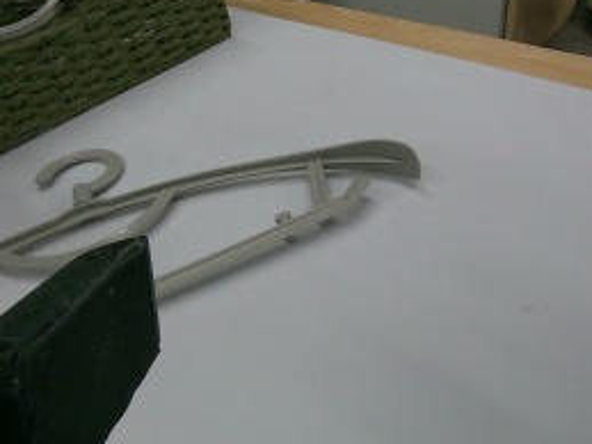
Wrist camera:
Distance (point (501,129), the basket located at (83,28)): 0.36 m.
